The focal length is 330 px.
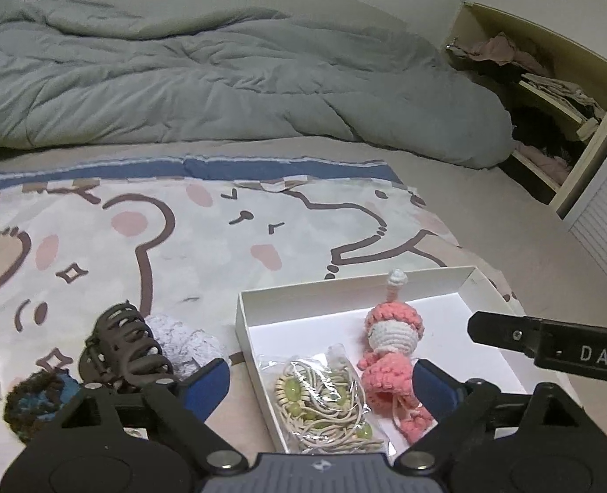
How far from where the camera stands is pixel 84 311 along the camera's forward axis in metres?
0.249

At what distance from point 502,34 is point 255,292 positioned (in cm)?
149.8

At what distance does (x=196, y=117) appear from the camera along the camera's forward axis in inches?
22.20

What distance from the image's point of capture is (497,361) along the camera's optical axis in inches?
13.27

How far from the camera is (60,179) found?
35.3cm

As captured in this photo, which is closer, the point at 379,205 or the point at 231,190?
the point at 231,190

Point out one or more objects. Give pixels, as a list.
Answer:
- box [409, 286]

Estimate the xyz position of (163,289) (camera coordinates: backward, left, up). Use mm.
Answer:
(-298, 136, -38)

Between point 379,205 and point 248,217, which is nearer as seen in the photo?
point 248,217

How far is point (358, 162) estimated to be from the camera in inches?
26.17

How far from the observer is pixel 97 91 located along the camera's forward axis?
458 millimetres

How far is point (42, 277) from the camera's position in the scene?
0.255 m

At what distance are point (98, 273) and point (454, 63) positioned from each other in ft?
5.083

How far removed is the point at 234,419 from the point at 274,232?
0.237m

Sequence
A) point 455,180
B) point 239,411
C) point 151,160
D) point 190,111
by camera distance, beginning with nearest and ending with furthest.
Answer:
point 239,411 → point 151,160 → point 190,111 → point 455,180

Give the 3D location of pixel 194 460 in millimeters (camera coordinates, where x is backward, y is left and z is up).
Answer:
(-57, 25, -45)

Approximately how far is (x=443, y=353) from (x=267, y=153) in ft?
1.476

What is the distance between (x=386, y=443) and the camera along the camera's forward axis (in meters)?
0.230
